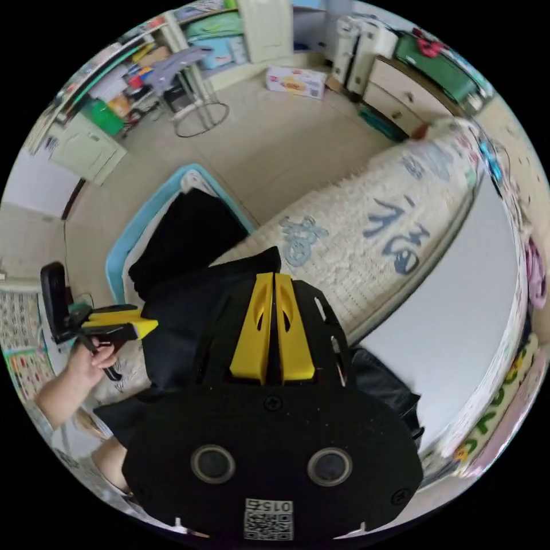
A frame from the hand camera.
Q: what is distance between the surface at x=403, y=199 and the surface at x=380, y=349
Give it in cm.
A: 18.6
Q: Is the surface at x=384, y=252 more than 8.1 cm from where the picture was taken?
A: yep
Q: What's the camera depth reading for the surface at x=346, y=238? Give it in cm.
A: 16.0
